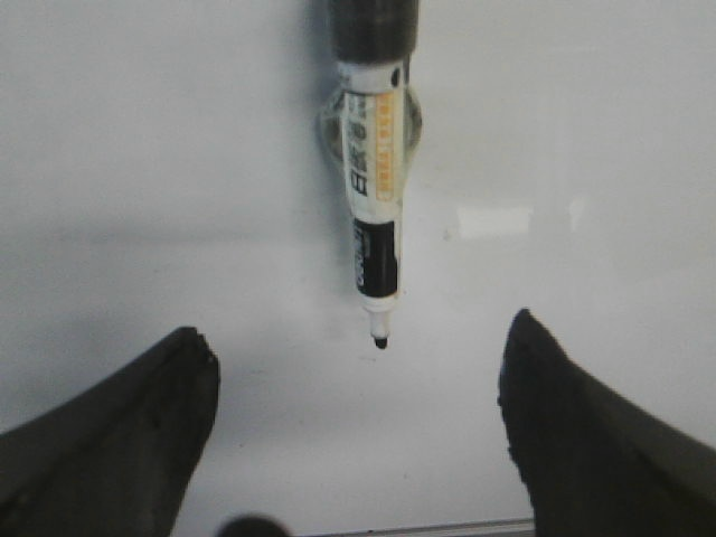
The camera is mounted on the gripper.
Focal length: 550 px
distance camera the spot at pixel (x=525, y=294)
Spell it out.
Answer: Twenty centimetres
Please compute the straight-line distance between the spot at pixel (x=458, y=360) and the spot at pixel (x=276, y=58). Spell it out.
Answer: Fourteen centimetres
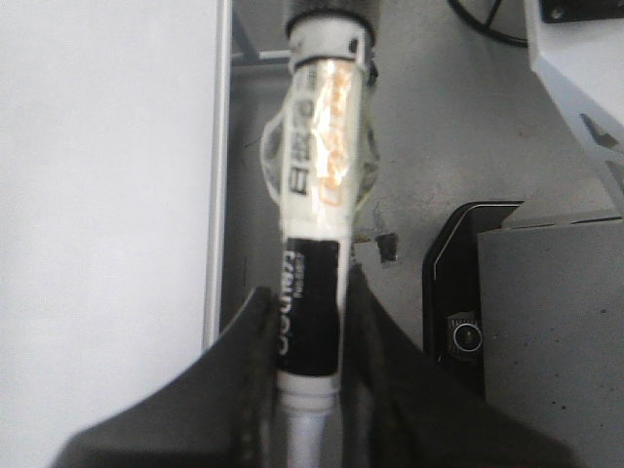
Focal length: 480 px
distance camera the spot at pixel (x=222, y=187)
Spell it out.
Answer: Forty-six centimetres
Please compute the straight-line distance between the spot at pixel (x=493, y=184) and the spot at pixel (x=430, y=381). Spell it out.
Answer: One hundred one centimetres
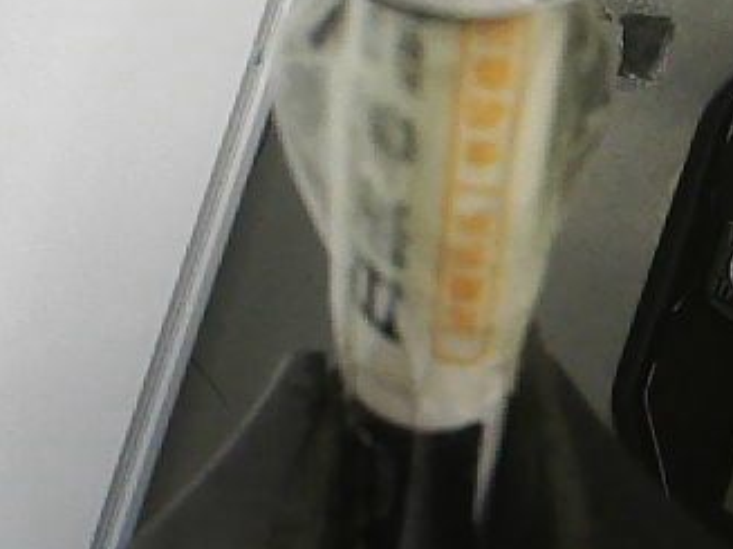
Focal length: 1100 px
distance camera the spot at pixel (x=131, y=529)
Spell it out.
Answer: Forty-four centimetres
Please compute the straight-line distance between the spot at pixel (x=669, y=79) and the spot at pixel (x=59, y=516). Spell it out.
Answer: Seventy-three centimetres
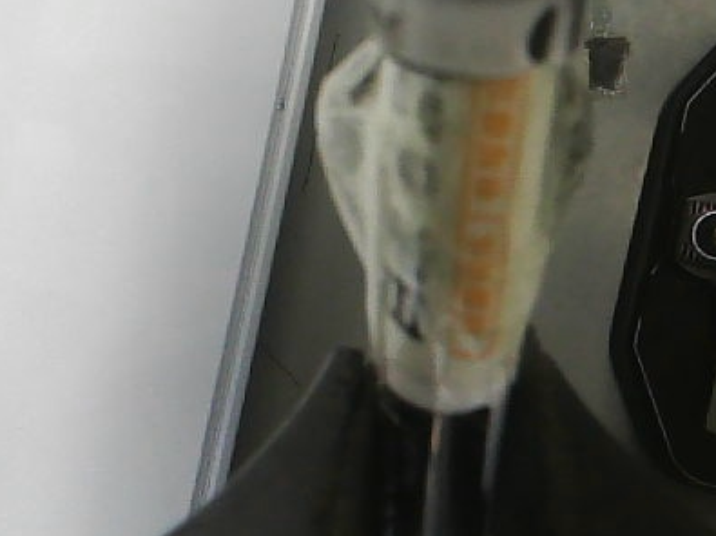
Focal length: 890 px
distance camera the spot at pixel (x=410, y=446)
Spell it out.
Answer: Eleven centimetres
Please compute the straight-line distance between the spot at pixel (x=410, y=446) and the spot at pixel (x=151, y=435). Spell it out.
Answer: Thirty-three centimetres
